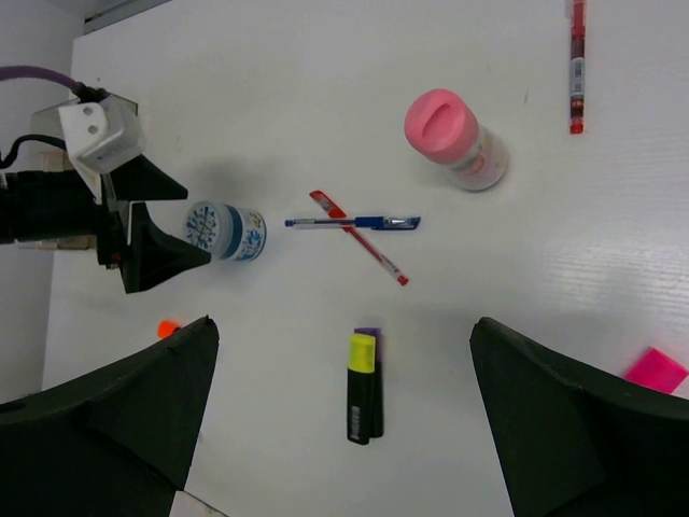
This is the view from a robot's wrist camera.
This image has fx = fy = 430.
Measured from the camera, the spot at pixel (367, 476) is 42 centimetres away.
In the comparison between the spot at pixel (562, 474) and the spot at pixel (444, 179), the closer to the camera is the spot at pixel (562, 474).
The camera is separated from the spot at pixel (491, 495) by 36 centimetres.
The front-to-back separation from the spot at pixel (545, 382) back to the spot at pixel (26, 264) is 73 centimetres.
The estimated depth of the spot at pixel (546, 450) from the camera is 9 centimetres.
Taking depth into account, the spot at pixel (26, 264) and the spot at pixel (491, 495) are 91 centimetres apart.
